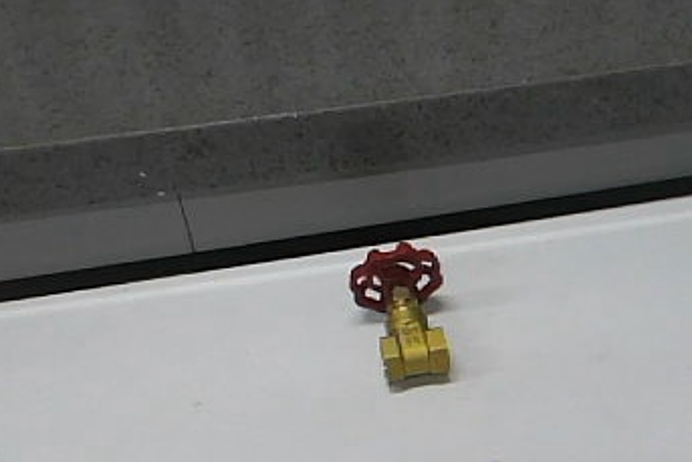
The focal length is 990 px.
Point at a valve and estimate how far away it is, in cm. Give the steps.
Position in the image: (394, 281)
Edge pixels: (391, 250), (411, 376)
Size in pixels = sqrt((411 - 391)^2 + (376 - 250)^2) = 128 px
Physical size ≈ 7.1 cm
Distance from the camera = focal length * physical size / size in pixels = 990 * 7.1 / 128 = 54.9 cm
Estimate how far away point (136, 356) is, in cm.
54.7
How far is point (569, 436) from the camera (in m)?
0.489
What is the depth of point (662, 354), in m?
0.532
